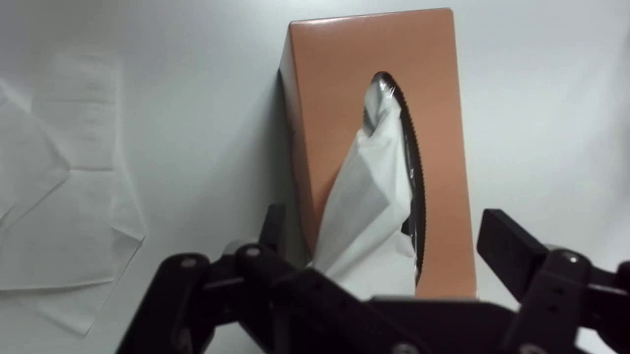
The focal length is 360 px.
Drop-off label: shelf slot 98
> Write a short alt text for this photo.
A gripper is over an orange-brown tissue box with a white tissue sticking out of it, on a pale surface.
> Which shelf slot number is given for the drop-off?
The drop-off is shelf slot 98.
> How far is the white tissue at (369, 197) from me, looking through this camera?
Roughly 0.223 m
> How far into the scene is the spot at pixel (228, 125), counting from the camera?
Roughly 0.349 m
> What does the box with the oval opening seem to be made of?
It seems to be made of cardboard.
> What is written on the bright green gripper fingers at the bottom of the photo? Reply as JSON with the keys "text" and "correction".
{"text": null, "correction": "The gripper fingers are black, not bright green, and no writing can be seen on them."}
